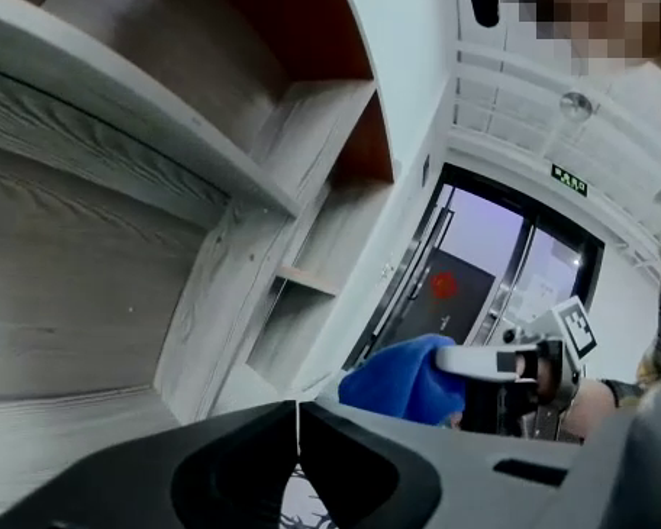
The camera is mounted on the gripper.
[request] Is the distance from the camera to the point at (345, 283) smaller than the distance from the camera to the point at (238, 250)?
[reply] Nope.
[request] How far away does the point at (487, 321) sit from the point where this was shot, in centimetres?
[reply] 149.5 centimeters.
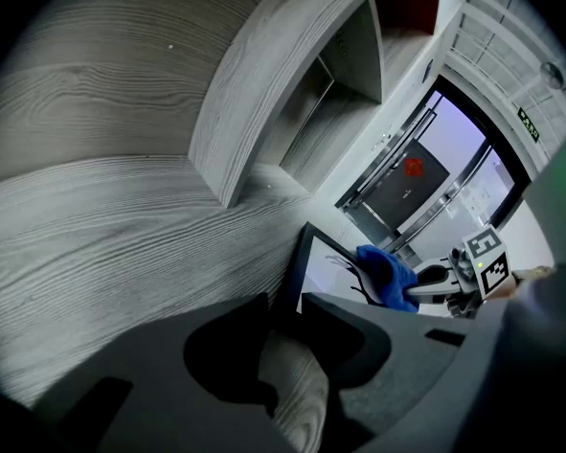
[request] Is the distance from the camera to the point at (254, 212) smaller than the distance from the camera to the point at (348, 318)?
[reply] Nope.
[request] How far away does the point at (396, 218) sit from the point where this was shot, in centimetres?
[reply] 212.9 centimeters.
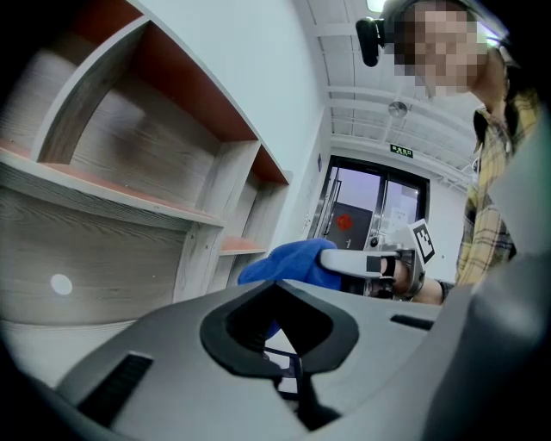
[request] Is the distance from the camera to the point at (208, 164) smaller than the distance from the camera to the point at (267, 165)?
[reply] Yep.
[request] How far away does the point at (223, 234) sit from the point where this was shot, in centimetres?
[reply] 25.2 centimeters.
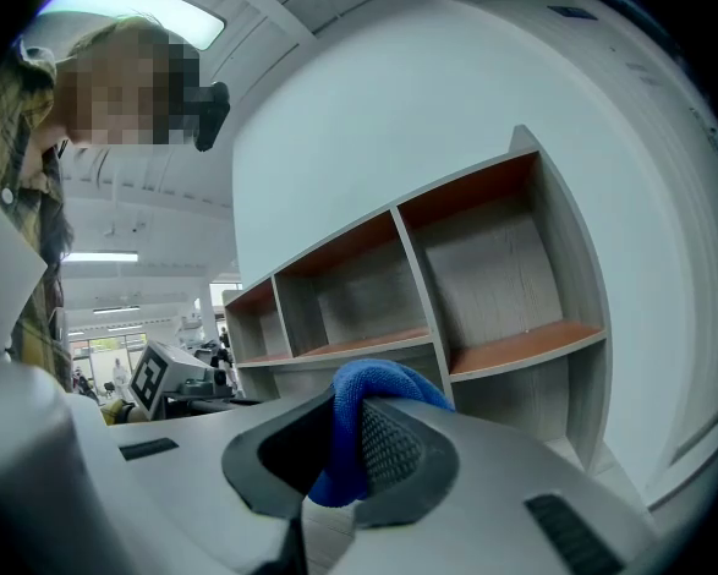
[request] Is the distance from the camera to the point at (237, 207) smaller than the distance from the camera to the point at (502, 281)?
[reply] Nope.
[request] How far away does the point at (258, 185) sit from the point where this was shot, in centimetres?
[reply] 55.9 centimeters.
